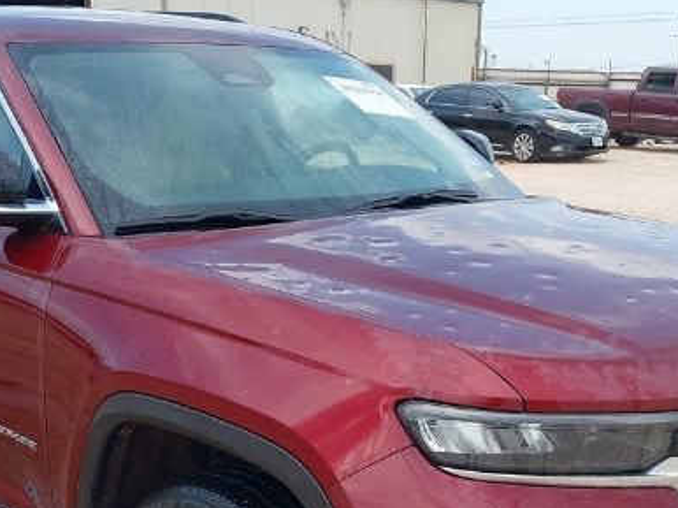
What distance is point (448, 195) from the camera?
3617mm

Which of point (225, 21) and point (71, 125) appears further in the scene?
point (225, 21)

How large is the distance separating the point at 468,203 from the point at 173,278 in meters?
1.23

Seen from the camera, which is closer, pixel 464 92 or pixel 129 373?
pixel 129 373

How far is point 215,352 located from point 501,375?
66cm

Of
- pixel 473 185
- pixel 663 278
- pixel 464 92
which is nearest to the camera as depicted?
pixel 663 278

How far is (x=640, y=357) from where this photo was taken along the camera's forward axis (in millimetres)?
2193

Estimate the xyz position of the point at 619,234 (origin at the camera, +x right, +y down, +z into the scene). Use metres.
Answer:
(0.77, -0.05, 3.23)

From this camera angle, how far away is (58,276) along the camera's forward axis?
2892 millimetres

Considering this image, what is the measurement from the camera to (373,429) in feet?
7.13

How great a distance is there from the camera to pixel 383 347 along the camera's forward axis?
2.22 meters

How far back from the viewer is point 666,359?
221 centimetres

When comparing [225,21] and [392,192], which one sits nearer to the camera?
[392,192]

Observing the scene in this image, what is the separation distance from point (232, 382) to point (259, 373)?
0.07m

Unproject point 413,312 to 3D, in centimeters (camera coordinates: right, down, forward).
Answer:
(15, 12, 234)

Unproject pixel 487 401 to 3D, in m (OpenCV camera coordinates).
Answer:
(0.27, 0.27, 2.10)

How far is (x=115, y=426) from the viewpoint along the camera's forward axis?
270 centimetres

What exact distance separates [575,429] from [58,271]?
140 cm

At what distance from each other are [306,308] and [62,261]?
2.68 feet

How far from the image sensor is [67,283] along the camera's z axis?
9.37 ft

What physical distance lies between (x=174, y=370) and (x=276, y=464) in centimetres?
37

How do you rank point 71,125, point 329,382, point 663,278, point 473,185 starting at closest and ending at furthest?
point 329,382 → point 663,278 → point 71,125 → point 473,185

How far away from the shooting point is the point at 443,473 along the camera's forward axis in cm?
211
